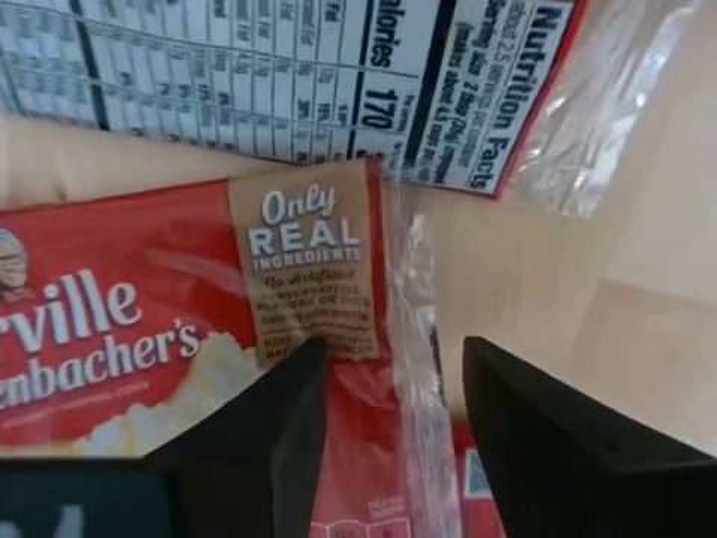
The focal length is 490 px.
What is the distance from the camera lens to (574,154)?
10.3 cm

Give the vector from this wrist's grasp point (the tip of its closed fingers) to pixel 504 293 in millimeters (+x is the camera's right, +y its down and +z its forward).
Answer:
(24, -13, 3)

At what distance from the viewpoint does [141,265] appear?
0.337ft

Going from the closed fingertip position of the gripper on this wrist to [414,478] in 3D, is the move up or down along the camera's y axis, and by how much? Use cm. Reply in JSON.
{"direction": "down", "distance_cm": 2.9}

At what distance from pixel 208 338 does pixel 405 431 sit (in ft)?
0.158

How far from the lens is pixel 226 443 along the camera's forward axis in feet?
0.197

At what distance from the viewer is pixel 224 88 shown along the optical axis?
9.3cm

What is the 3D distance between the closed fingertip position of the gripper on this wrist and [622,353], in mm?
53

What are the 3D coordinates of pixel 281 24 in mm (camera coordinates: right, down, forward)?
(-14, -43, 85)

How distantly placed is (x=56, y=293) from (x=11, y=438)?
0.035m

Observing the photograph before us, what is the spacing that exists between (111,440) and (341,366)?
0.054m

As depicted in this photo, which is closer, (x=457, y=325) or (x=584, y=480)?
(x=584, y=480)

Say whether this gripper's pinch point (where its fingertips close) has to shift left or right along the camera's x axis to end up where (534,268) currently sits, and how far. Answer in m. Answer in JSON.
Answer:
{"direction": "right", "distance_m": 0.030}

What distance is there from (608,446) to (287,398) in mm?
45

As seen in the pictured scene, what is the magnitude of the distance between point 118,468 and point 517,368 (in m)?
0.071

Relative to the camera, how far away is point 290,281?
10.3 cm

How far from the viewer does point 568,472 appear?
65mm

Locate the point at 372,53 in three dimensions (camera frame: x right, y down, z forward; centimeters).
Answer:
(0.3, -3.9, 8.7)

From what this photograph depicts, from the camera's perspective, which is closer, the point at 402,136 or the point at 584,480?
the point at 584,480

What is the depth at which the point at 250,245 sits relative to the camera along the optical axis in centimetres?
10.2

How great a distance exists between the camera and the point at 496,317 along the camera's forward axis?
0.114 m

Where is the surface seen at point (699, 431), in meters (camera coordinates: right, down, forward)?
(0.087, 0.041, 0.122)

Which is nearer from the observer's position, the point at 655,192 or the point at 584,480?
the point at 584,480

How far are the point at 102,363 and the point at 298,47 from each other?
0.256ft

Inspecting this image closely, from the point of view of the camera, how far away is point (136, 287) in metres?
0.103
